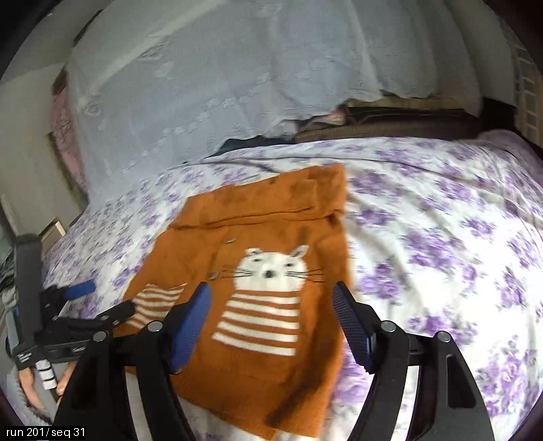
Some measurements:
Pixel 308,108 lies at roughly fifty-six centimetres from the camera.
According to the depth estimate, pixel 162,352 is six centimetres from the camera.
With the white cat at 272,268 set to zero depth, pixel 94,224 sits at forty centimetres.
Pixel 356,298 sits seventeen centimetres from the camera.
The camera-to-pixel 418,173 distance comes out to twenty-eight centimetres.
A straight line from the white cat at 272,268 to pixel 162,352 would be sixteen centimetres long.
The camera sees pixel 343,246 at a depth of twenty-two centimetres.
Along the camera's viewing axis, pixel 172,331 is seven centimetres out.
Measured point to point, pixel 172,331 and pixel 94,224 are eighty-seven centimetres apart.
